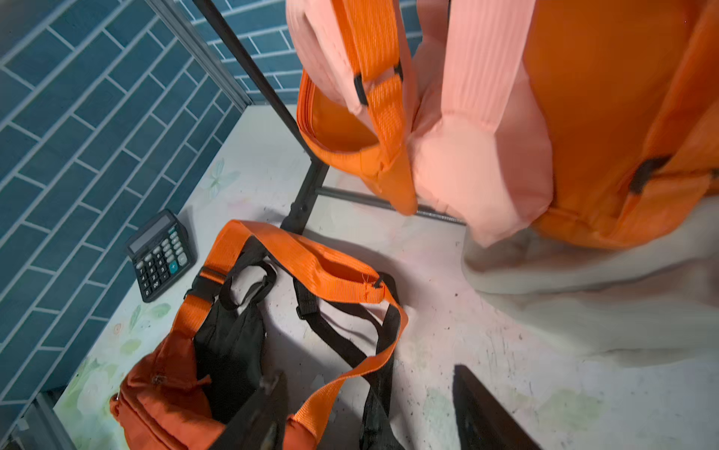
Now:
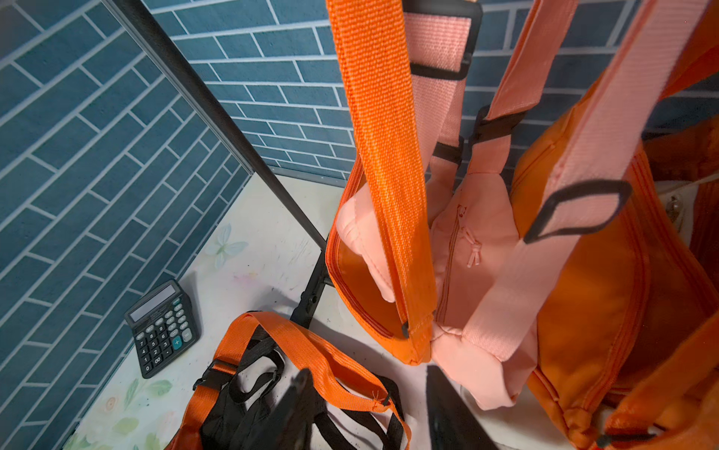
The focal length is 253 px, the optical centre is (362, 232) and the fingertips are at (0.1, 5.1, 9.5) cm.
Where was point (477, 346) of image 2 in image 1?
[459, 115]
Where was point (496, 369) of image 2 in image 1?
[488, 147]
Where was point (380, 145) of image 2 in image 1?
out of view
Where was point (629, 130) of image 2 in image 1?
out of view
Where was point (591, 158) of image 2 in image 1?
out of view
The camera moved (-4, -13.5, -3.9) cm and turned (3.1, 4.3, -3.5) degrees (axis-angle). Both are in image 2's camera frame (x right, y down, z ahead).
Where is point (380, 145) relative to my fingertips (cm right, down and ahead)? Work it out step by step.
In image 1: out of view, so can't triangulate
Depth ≈ 10.7 cm
Right of the camera ≈ 0.8 cm
Down from the camera ≈ -3.4 cm
From the fingertips = (right, down, depth) − fingertips = (0.8, -3.4, 10.7) − (0.1, 5.1, 9.5) = (0.7, -8.5, 1.2) cm
If I closed now, would that point be between the fingertips? no
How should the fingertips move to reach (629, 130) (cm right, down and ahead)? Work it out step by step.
In image 1: out of view, so can't triangulate
Depth ≈ 9.4 cm
Right of the camera ≈ 9.9 cm
Down from the camera ≈ -3.6 cm
From the fingertips = (right, down, depth) − fingertips = (9.9, -3.6, 9.4) − (0.1, 5.1, 9.5) = (9.8, -8.7, -0.1) cm
If I closed now, would that point be between the fingertips? no
